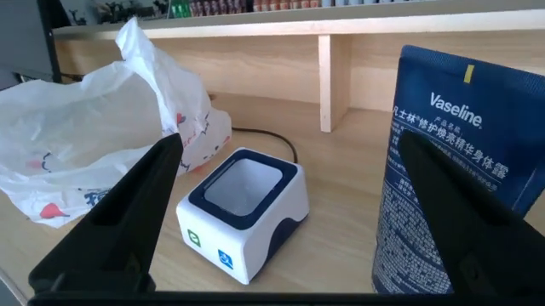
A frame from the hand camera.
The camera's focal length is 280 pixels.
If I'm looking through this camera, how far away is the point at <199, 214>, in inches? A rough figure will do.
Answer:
approx. 10 inches
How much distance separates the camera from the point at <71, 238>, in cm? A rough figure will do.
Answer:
approx. 7 centimetres
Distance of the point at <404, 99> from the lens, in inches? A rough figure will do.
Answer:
approx. 6 inches
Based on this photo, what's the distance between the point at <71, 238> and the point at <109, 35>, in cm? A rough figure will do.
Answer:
approx. 69 centimetres
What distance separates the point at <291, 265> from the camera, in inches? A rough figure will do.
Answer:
approx. 10 inches
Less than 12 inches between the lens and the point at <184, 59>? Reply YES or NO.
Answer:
NO
